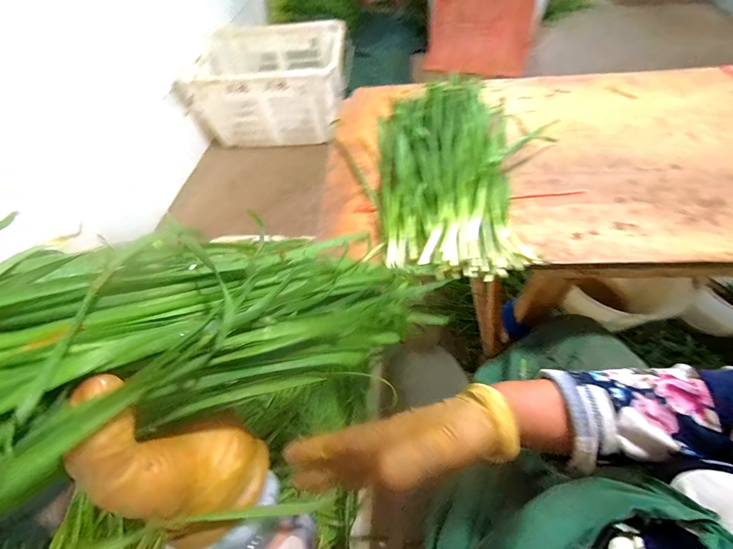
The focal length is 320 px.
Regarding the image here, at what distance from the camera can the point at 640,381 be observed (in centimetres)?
26.6

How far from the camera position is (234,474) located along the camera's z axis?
0.652 feet

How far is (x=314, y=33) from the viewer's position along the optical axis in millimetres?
1570

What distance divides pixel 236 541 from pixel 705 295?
3.725 ft

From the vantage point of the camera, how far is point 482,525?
0.315 meters

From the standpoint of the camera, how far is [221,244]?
23.2 cm

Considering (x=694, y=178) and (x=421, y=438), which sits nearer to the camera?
(x=421, y=438)

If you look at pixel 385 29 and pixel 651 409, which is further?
pixel 385 29

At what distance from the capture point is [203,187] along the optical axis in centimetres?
140.2

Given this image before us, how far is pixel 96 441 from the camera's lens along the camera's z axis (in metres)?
0.133

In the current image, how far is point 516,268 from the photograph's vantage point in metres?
0.409

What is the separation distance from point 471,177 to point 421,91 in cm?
29.2

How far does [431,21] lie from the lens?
76.02 inches

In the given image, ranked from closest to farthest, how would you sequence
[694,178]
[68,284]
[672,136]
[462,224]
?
[68,284]
[462,224]
[694,178]
[672,136]

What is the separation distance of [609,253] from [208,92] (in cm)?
164.5

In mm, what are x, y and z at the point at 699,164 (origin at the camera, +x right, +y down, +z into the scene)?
(514, -170, 489)

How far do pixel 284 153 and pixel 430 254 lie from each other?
1.290m

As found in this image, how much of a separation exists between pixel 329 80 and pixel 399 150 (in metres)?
1.084

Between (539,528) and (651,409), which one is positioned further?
(651,409)

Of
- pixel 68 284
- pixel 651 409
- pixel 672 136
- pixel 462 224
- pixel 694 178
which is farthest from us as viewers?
pixel 672 136

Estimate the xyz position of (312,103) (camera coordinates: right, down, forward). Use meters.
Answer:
(-0.237, -0.758, 1.400)

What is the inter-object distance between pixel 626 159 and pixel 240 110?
155.5 centimetres

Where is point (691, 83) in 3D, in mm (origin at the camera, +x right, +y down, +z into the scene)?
(618, -363, 601)
